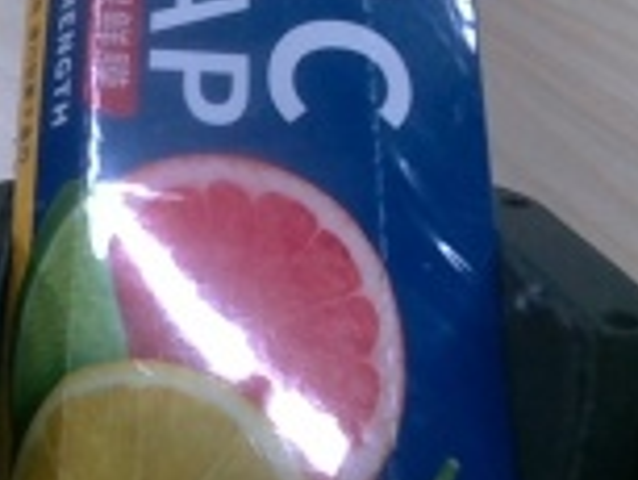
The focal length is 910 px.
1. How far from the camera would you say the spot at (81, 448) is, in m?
0.07 m.
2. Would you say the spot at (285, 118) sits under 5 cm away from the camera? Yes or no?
No.
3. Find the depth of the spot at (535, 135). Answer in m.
0.21 m.
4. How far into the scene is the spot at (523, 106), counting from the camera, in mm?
211 mm.
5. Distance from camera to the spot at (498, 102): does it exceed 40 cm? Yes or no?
No.
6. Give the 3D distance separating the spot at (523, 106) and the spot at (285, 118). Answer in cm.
15 cm.
